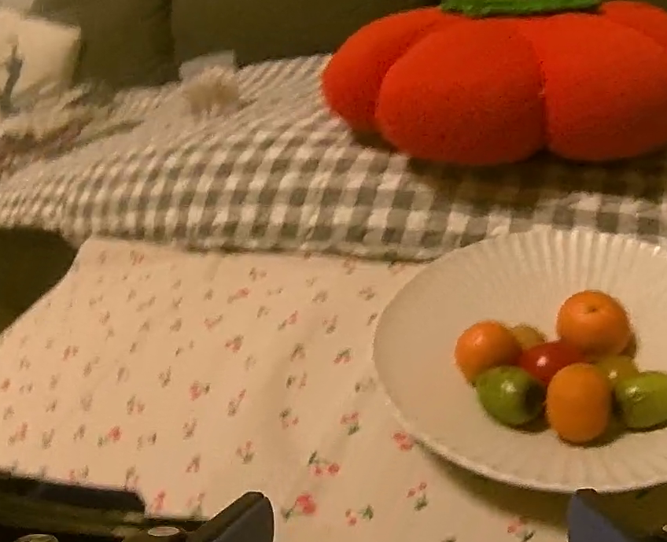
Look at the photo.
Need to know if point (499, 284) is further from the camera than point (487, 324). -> Yes.
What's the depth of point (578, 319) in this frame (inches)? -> 11.8
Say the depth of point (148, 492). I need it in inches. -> 12.0
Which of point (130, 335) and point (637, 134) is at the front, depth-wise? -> point (637, 134)
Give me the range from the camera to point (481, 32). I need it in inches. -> 16.3
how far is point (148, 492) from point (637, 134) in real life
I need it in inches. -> 15.4
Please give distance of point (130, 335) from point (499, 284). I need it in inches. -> 11.1
